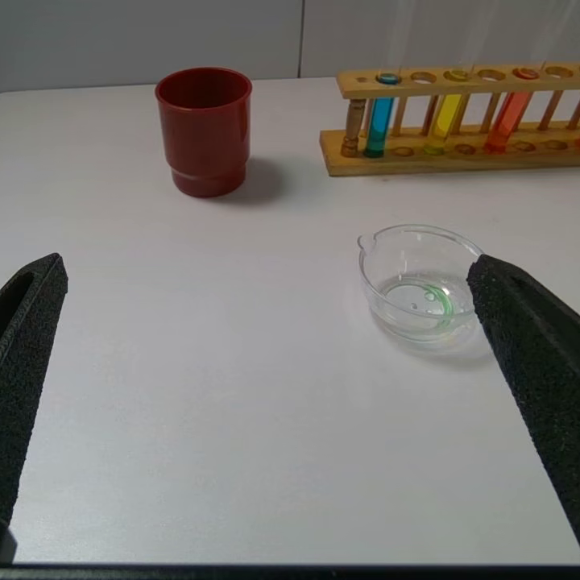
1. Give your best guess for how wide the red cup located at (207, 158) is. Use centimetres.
7.2cm
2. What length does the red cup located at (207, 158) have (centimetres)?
11.6cm
